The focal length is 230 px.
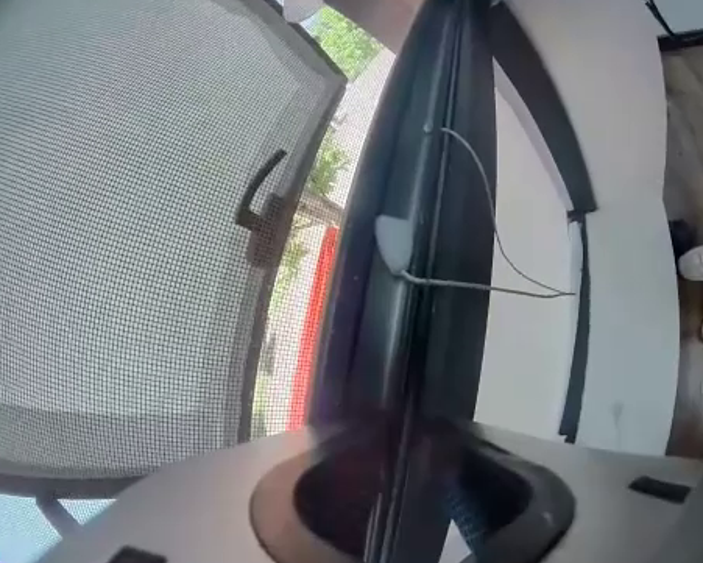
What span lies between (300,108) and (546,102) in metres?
0.56

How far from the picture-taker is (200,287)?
0.33 meters

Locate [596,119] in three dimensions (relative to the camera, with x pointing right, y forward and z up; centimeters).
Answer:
(59.8, 33.9, 45.6)

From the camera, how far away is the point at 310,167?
415mm

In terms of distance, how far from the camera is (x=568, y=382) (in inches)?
20.34

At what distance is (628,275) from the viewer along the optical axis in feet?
1.41

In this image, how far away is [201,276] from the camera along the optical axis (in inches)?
13.13

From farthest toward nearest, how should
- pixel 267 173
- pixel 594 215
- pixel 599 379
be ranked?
1. pixel 594 215
2. pixel 599 379
3. pixel 267 173

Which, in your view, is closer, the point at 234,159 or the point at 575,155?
the point at 234,159

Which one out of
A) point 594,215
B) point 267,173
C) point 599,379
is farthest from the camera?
point 594,215

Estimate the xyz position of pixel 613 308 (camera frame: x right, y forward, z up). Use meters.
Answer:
(0.815, 0.454, -0.072)

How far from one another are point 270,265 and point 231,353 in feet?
0.49

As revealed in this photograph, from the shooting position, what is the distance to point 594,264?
0.54m

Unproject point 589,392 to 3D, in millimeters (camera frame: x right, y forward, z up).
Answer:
(725, 447, -349)

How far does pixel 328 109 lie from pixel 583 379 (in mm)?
1025

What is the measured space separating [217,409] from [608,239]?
1157mm

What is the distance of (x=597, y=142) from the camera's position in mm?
384

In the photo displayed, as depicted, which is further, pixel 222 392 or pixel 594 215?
pixel 594 215

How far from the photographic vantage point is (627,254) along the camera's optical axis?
44.3 centimetres

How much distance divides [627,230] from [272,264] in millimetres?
1055

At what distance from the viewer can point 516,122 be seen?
437mm

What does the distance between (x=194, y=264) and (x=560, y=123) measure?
83.5 centimetres

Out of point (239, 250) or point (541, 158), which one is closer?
point (239, 250)
